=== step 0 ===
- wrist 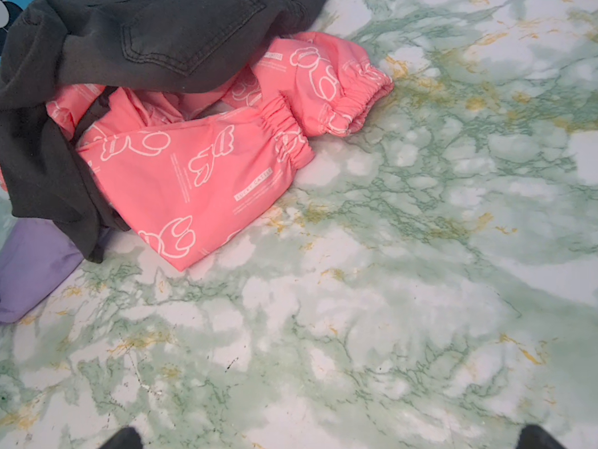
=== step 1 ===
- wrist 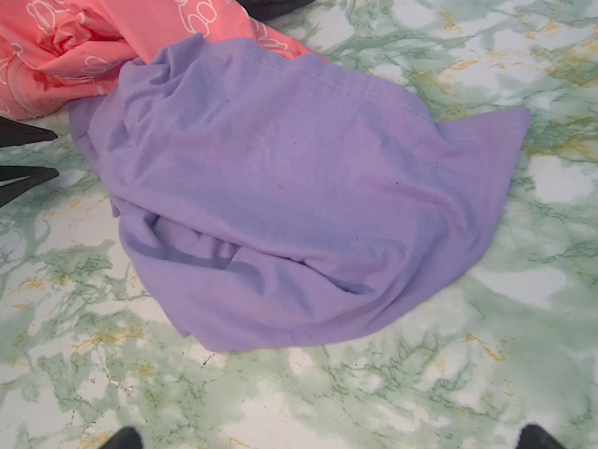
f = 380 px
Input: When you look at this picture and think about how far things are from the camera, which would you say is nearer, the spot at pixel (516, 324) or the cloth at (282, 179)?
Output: The spot at pixel (516, 324)
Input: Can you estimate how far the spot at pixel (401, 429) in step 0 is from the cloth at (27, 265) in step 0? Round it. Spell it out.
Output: Forty-five centimetres
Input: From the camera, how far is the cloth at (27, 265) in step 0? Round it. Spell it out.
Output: Forty-seven centimetres
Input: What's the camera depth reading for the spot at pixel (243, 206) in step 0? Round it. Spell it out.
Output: Thirty-four centimetres
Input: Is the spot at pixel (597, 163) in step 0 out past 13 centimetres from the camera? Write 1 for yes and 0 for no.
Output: 1
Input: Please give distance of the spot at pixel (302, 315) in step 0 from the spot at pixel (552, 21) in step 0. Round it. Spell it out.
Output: Thirty-one centimetres
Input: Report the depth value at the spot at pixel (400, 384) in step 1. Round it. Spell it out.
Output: Twenty-six centimetres
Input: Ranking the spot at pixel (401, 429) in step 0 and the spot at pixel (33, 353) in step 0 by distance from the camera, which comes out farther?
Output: The spot at pixel (33, 353) in step 0
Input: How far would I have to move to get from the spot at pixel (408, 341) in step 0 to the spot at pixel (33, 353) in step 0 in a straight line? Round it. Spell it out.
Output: Thirty-eight centimetres
